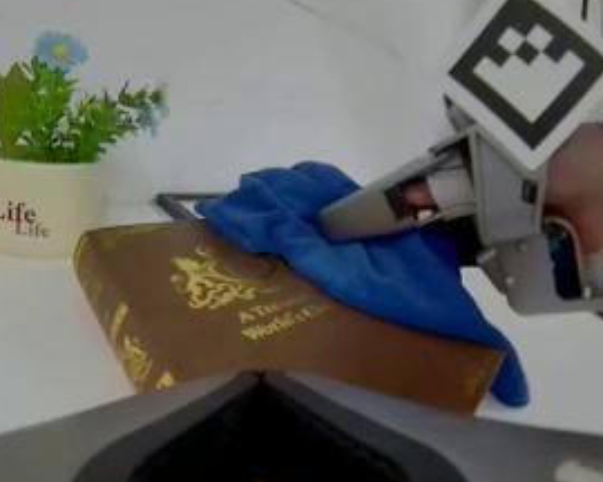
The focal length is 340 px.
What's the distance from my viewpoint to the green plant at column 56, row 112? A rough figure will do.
189 mm

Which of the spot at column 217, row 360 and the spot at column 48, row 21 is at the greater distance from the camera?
the spot at column 48, row 21

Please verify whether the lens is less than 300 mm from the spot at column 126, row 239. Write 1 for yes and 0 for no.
1

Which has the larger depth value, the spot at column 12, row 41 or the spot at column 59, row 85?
the spot at column 12, row 41

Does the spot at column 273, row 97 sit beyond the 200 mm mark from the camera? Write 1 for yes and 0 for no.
1

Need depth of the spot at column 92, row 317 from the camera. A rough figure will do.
179 mm

